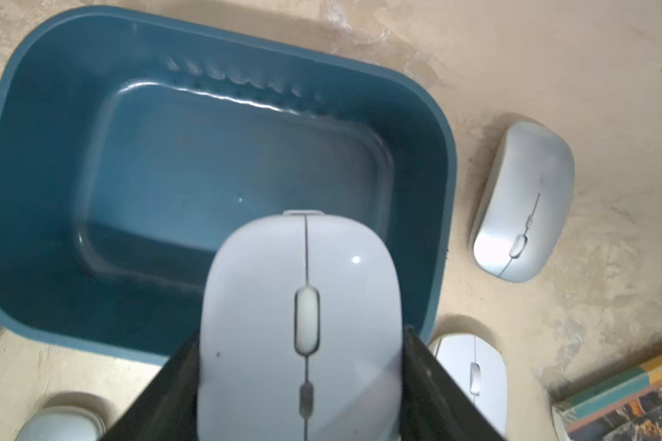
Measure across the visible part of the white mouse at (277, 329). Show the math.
True size ≈ 5.2 cm
Edge pixels: (200, 329), (402, 329)
Size in pixels = 402 − 200 = 202 px
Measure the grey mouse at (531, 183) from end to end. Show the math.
True size ≈ 10.9 cm
Edge pixels: (501, 278), (549, 130)
Size in pixels = √((549 − 501)² + (278 − 130)²) = 156 px
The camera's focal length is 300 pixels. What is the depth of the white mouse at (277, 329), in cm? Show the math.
Depth = focal length × true size ÷ size in pixels = 300 × 5.2 ÷ 202 = 7.7 cm
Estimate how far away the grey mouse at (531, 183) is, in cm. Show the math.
Depth = focal length × true size ÷ size in pixels = 300 × 10.9 ÷ 156 = 21.0 cm
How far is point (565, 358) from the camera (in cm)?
22.8
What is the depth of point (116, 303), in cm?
18.9
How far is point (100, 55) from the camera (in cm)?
18.9
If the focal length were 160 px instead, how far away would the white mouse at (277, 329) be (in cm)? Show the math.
Depth = focal length × true size ÷ size in pixels = 160 × 5.2 ÷ 202 = 4.1 cm
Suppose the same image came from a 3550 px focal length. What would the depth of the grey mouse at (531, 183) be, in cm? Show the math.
Depth = focal length × true size ÷ size in pixels = 3550 × 10.9 ÷ 156 = 248.0 cm
